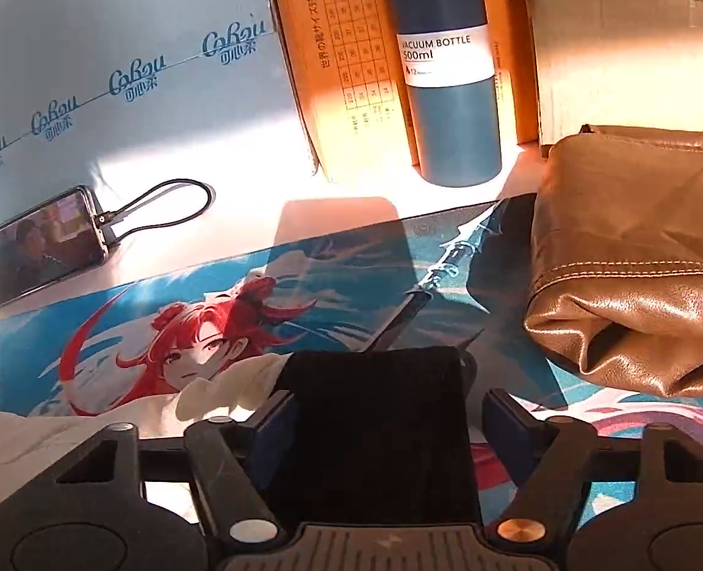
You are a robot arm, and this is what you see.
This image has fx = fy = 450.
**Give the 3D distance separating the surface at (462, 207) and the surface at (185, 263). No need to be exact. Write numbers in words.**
twenty-one centimetres

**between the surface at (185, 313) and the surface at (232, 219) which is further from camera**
the surface at (232, 219)

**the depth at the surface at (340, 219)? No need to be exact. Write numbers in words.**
thirty-three centimetres

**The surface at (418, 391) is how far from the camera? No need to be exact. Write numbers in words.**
fifteen centimetres

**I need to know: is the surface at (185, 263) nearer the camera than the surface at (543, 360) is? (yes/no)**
no

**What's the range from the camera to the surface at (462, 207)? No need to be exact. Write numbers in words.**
thirty-one centimetres

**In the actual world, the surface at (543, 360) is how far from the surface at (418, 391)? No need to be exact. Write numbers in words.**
six centimetres

